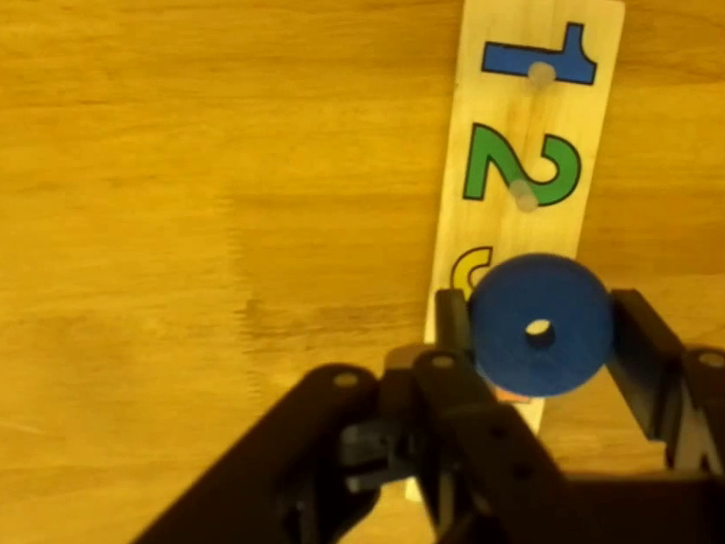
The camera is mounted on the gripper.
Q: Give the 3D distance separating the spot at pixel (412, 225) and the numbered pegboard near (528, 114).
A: around 6.1 cm
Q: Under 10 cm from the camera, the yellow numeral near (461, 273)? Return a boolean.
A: false
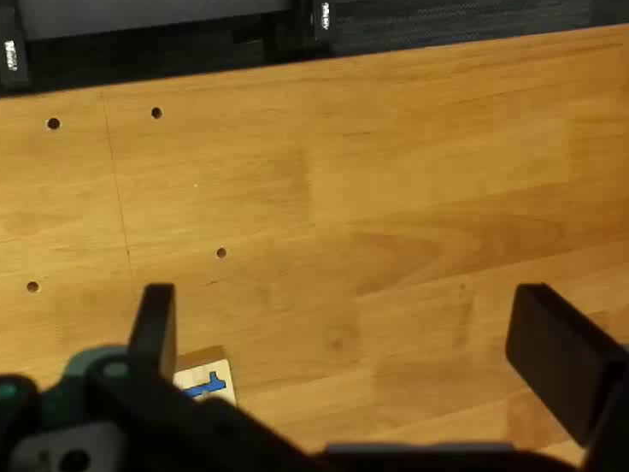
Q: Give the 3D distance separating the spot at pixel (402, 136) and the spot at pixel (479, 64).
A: around 9.8 cm
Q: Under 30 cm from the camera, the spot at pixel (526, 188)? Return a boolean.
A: false
